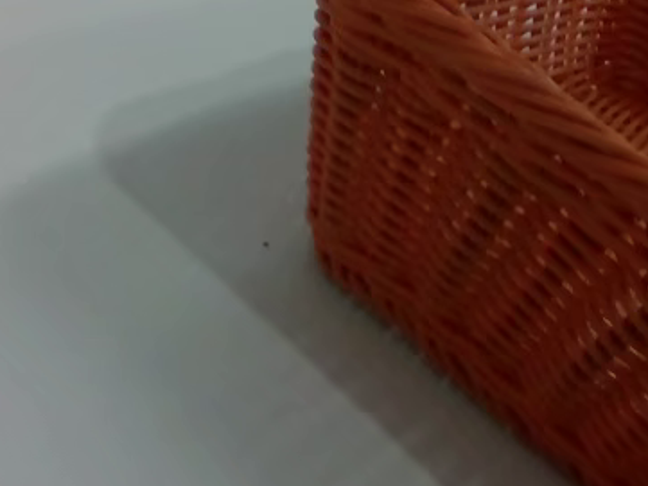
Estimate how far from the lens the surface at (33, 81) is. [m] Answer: 0.345 m.
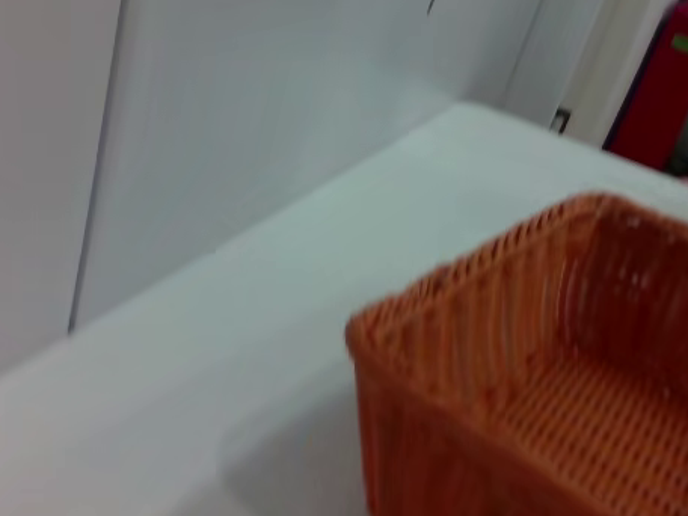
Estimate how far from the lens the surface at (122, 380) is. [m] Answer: 0.445 m.
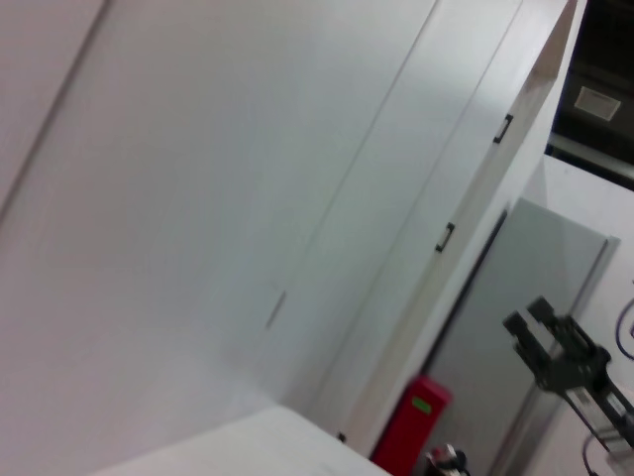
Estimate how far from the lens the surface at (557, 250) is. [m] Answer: 2.222 m.
